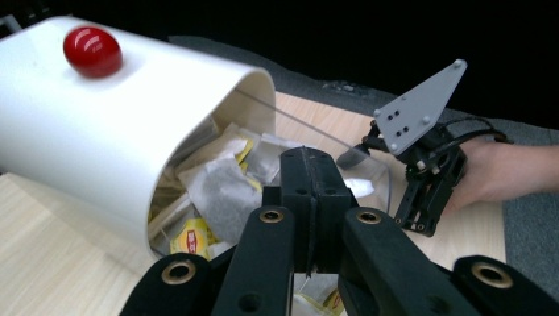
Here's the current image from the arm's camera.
<question>Who's closer to the camera, the spot at <136, 220> or the spot at <34, 235>?</question>
<answer>the spot at <136, 220></answer>
<question>Taking 20 centimeters as the threshold, is the spot at <451, 232> beyond it from the camera? (Y/N)</question>
<answer>Y</answer>
<question>Is the separation between the spot at <441, 95> and the camera under 40 centimeters? (Y/N)</question>
<answer>Y</answer>
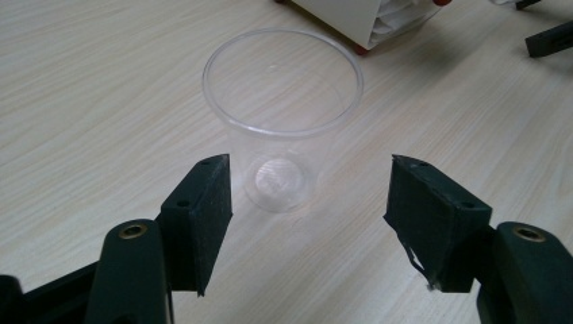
<question>Who's closer to the camera, the spot at <535, 68> or the spot at <225, 266>?</question>
<answer>the spot at <225, 266></answer>
<question>Taking 8 centimeters as the threshold, is the spot at <112, 284> beyond it from the camera? (Y/N)</question>
<answer>N</answer>
<question>Is the separation between the spot at <254, 34> and the camera under 9 centimeters? (Y/N)</question>
<answer>N</answer>
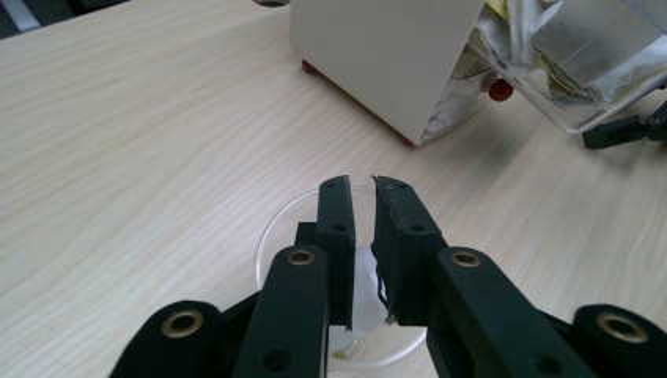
<question>Who's closer to the camera, the spot at <556, 293> or the spot at <515, 155>?</question>
<answer>the spot at <556, 293></answer>
<question>Taking 20 centimeters as the threshold, is the spot at <257, 169> beyond it from the camera? (Y/N)</question>
<answer>Y</answer>
<question>Is the separation between the spot at <573, 284> and the camera under 30 centimeters? (Y/N)</question>
<answer>Y</answer>
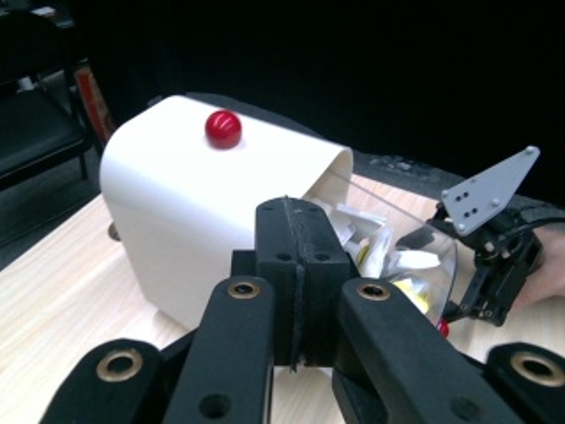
<question>Who's closer to the camera, the spot at <168, 41> or the spot at <368, 221>?</question>
<answer>the spot at <368, 221></answer>
<question>Taking 100 centimeters as the threshold, is the spot at <177, 73> beyond it from the camera? (Y/N)</question>
<answer>Y</answer>
<question>Is the separation between the spot at <249, 48> and the camera under 200 centimeters? (Y/N)</question>
<answer>Y</answer>
